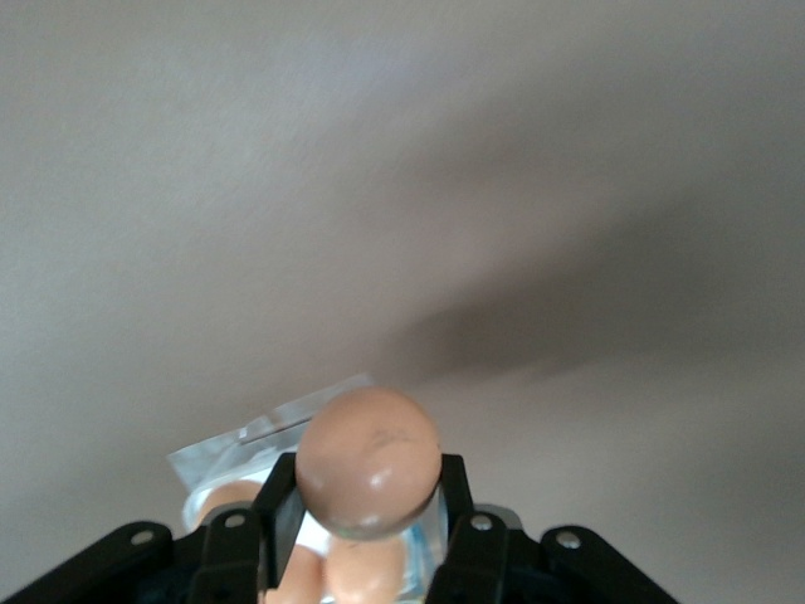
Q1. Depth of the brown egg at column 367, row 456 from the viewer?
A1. 134 millimeters

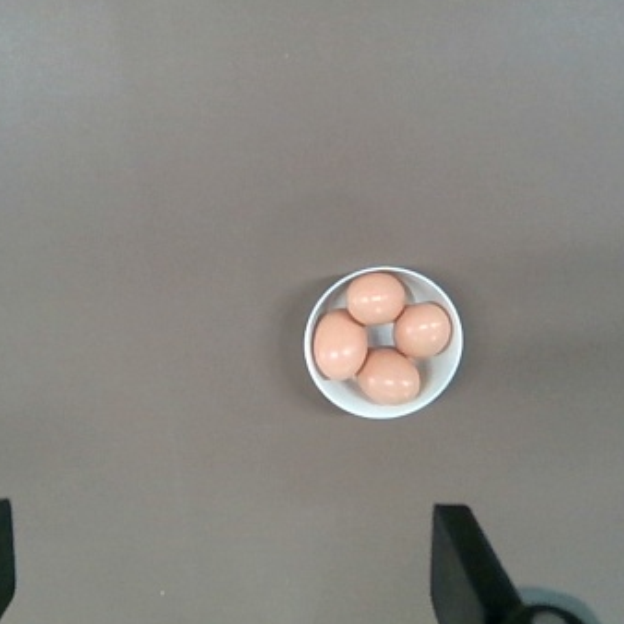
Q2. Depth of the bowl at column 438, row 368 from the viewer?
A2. 549 millimeters

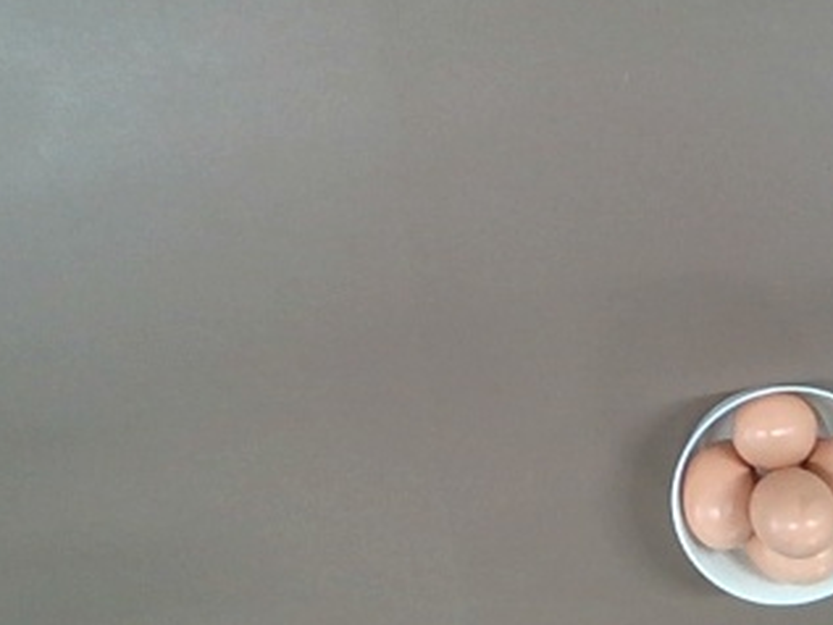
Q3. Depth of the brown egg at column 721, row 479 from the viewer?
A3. 524 millimeters

